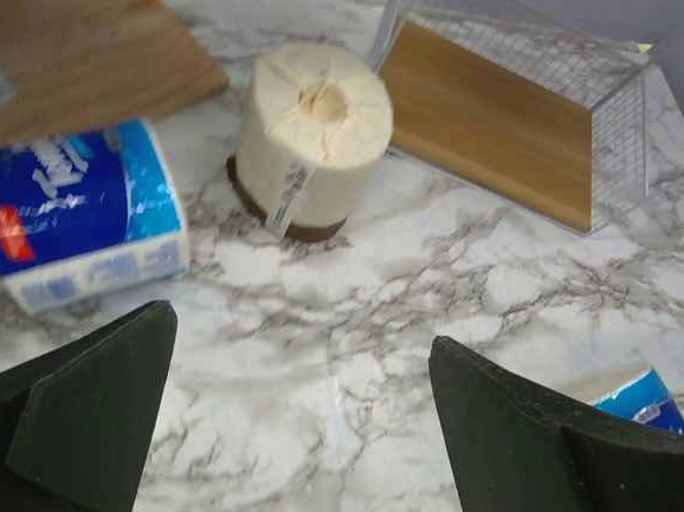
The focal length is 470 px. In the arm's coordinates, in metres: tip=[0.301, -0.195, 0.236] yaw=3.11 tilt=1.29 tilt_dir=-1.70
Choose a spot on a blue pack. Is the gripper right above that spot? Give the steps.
Blue pack: pixel (79, 215)
Spot straight below the gripper: (214, 425)
Error right in the image ≈ -0.097 m
Error up in the image ≈ 0.105 m
Image right, in the arm's axes = (cos(yaw), sin(yaw)) = (cos(3.11), sin(3.11)) = (-1.000, 0.032)
Image up, in the arm's axes = (-sin(yaw), cos(yaw)) = (-0.032, -1.000)
Move = error right × image right + error up × image up = -0.097 × (-1.000, 0.032) + 0.105 × (-0.032, -1.000) = (0.094, -0.108) m
Target = tip + move = (0.301, -0.195) + (0.094, -0.108) = (0.395, -0.303) m
Distance to move = √(0.094² + (-0.108)²) = 0.143 m
Lined up (within 0.02 m)? 0.143 ≥ 0.02, so no
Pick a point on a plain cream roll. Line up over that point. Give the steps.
Plain cream roll: pixel (316, 130)
Spot straight below the gripper: (214, 425)
Error right in the image ≈ 0.043 m
Error up in the image ≈ 0.187 m
Image right, in the arm's axes = (cos(yaw), sin(yaw)) = (cos(3.11), sin(3.11)) = (-1.000, 0.032)
Image up, in the arm's axes = (-sin(yaw), cos(yaw)) = (-0.032, -1.000)
Move = error right × image right + error up × image up = 0.043 × (-1.000, 0.032) + 0.187 × (-0.032, -1.000) = (-0.049, -0.186) m
Target = tip + move = (0.301, -0.195) + (-0.049, -0.186) = (0.252, -0.381) m
Distance to move = √((-0.049)² + (-0.186)²) = 0.192 m
Lined up before the move (within 0.02 m)? 0.192 ≥ 0.02, so no
